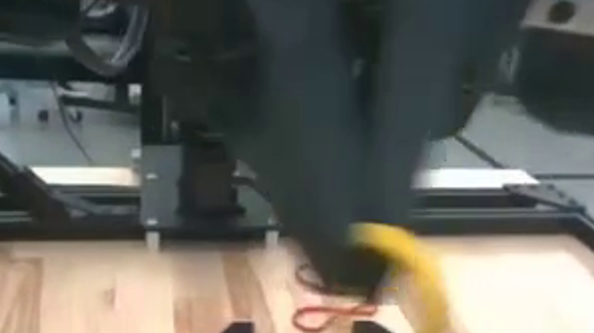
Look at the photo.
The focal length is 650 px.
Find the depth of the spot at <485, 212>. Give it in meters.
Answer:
Around 0.662 meters.
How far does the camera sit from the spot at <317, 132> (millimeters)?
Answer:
About 96 millimeters from the camera.
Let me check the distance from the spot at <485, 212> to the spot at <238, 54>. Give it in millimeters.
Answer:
Just about 569 millimeters.
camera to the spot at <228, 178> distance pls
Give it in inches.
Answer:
It's 23.0 inches away.
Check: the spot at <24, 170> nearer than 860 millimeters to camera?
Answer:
yes
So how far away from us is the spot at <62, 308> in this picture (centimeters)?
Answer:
The camera is 45.8 centimeters from the spot at <62, 308>.
